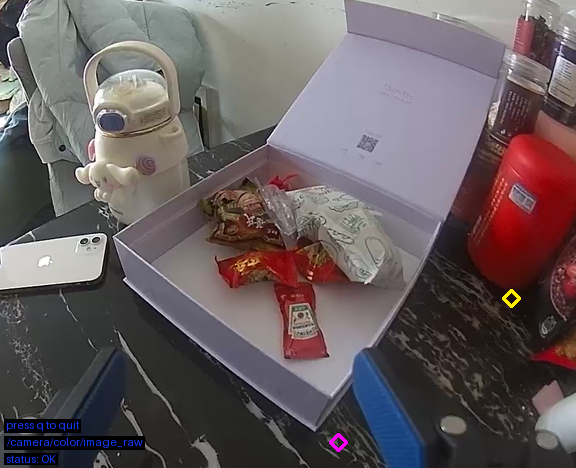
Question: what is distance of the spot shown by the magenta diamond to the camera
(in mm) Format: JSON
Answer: {"estimate_mm": 233}

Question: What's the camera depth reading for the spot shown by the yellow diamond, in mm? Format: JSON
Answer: {"estimate_mm": 354}

